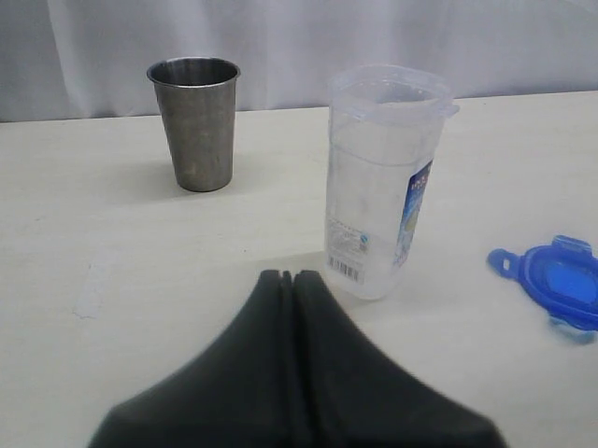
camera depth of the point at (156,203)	19in.
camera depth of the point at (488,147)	24in.
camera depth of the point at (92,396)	12in.
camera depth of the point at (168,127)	18in.
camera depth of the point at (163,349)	13in.
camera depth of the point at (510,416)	12in.
